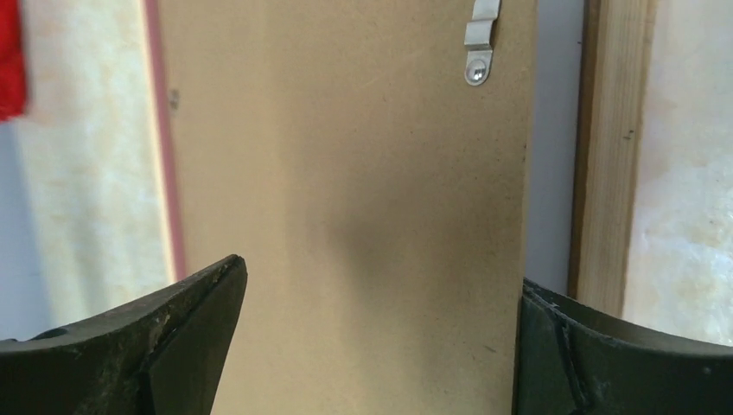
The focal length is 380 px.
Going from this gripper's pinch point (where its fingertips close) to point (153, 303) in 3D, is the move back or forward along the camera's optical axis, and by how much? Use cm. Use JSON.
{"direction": "back", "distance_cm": 5.6}

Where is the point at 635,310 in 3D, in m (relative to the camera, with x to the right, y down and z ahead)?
(0.108, 0.041, 0.149)

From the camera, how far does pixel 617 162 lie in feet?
0.475

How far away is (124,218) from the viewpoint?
411 mm

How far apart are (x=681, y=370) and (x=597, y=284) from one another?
118 millimetres

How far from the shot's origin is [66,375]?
5.9 centimetres

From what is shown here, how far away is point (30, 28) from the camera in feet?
1.591

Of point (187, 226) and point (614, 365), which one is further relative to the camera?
point (187, 226)

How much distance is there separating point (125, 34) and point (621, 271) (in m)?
0.431

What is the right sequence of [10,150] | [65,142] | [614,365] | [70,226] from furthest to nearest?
[10,150]
[70,226]
[65,142]
[614,365]

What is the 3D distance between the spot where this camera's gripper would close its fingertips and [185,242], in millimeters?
236

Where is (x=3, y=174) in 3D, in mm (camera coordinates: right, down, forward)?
(-610, -60, 622)

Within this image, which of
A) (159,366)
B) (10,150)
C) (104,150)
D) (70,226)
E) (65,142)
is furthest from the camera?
(10,150)

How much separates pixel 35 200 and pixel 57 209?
0.099 meters

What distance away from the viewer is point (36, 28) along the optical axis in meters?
0.472

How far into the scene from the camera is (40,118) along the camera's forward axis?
520 mm

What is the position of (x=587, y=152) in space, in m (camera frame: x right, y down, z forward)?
(0.089, -0.023, 0.150)

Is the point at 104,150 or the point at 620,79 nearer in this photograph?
the point at 620,79

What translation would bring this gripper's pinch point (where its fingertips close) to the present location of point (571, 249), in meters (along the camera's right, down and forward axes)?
(0.092, -0.004, 0.010)

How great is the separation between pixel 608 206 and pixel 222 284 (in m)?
0.149

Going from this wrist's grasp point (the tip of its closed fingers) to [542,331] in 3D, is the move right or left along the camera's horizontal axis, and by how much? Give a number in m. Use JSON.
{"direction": "right", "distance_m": 0.046}

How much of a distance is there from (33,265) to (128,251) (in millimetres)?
411

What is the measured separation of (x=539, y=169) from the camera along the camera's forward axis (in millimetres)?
161

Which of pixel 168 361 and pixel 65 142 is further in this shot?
pixel 65 142

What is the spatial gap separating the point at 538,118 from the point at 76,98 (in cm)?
51.1

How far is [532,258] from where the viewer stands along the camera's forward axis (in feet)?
0.553

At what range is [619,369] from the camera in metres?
0.062
